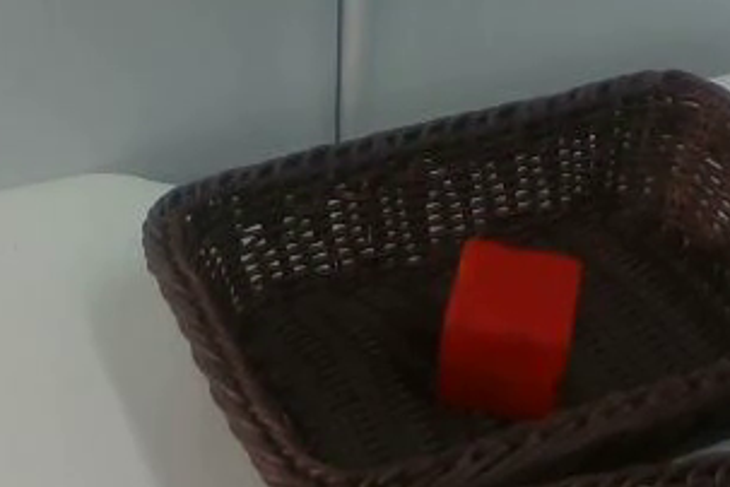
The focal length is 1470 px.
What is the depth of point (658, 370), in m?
0.622
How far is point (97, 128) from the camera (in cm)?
72.2
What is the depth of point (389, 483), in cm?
50.0
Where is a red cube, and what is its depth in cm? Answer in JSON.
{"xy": [507, 329], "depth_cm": 56.4}
